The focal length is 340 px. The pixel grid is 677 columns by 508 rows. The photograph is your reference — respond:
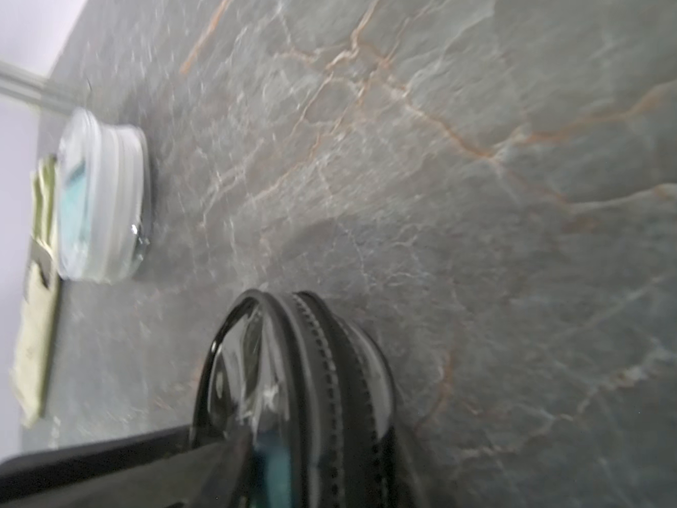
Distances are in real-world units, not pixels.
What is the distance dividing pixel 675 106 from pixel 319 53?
0.351ft

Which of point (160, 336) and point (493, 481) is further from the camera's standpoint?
point (160, 336)

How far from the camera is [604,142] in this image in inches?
3.12

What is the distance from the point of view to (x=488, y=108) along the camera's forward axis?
0.095m

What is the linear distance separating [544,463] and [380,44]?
120 mm

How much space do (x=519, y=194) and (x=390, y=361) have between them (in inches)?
2.19

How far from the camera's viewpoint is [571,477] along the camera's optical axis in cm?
7.8

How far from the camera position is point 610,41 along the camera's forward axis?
0.263ft

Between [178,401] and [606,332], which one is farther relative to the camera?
[178,401]

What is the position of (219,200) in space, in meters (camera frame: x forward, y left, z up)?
(0.169, 0.060, 0.025)

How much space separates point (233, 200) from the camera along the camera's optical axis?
16.2 cm

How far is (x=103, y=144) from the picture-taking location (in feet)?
0.658

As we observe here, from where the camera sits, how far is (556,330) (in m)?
0.082

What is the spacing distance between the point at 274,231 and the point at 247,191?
27mm

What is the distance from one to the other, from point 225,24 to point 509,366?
0.639 ft

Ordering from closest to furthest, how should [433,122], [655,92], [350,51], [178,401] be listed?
[655,92] < [433,122] < [350,51] < [178,401]

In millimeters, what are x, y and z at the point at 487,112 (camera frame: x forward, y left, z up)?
(95, -39, 35)

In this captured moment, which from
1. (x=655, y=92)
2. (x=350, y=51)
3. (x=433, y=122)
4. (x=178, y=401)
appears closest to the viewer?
(x=655, y=92)

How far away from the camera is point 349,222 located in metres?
0.120

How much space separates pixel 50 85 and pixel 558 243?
1.974ft

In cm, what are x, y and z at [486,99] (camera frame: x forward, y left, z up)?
(9.5, -3.9, 3.9)

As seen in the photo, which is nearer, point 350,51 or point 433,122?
point 433,122

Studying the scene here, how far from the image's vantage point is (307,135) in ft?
0.443
